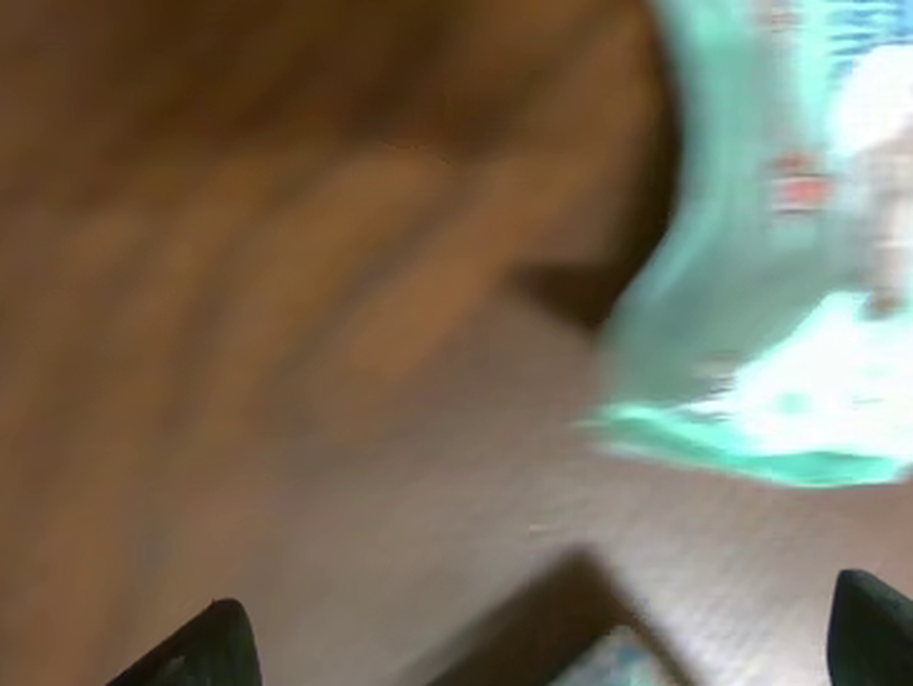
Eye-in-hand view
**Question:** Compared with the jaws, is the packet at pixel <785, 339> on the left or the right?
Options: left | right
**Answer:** right

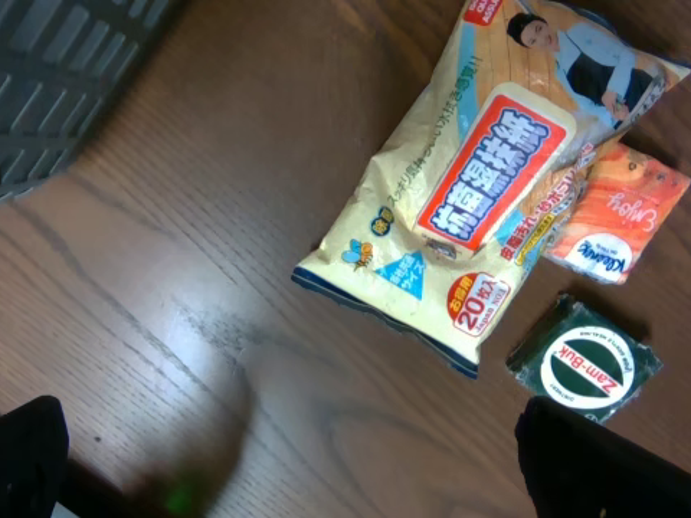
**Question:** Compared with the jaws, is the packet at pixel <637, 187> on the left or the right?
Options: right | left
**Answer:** right

